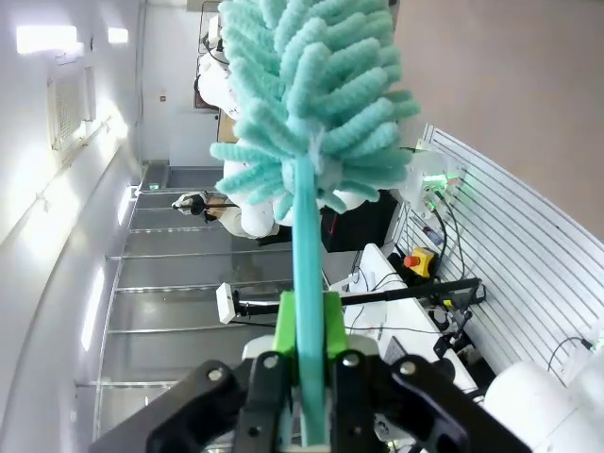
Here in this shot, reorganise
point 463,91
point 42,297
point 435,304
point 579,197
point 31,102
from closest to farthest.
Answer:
point 579,197, point 463,91, point 435,304, point 31,102, point 42,297

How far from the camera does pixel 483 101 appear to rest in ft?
2.217

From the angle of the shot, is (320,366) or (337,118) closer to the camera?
(320,366)

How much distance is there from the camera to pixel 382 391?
9.5 cm

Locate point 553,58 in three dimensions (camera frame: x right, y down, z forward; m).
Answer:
(0.495, -0.343, 0.471)

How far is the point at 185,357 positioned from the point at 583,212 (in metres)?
3.500

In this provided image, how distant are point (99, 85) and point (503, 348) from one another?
3785mm

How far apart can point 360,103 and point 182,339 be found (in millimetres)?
3768

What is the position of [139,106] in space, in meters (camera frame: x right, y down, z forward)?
(-2.572, -2.018, 4.707)

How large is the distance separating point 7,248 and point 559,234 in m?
2.424

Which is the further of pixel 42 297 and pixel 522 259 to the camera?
pixel 42 297

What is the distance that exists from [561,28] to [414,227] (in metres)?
0.672

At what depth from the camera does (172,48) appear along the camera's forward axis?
4822 millimetres

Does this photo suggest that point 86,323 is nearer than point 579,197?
No

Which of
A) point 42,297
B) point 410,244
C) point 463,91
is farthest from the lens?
point 42,297

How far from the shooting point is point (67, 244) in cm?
244.5

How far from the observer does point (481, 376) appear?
68.5cm

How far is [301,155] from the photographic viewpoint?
133 millimetres

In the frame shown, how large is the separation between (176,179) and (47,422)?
4721mm

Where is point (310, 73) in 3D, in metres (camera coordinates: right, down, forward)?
(0.003, -0.062, 0.121)

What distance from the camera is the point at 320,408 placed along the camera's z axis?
0.106 meters

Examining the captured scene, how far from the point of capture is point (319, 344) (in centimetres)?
11.2

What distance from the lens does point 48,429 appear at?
5.320ft
